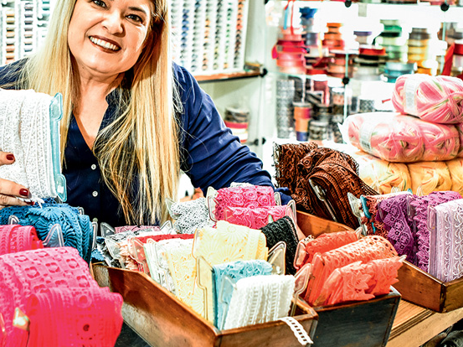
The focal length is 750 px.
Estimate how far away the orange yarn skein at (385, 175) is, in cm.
206.3
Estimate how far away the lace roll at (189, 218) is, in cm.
162.0
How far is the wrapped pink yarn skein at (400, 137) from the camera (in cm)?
209.2
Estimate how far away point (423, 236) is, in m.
1.637
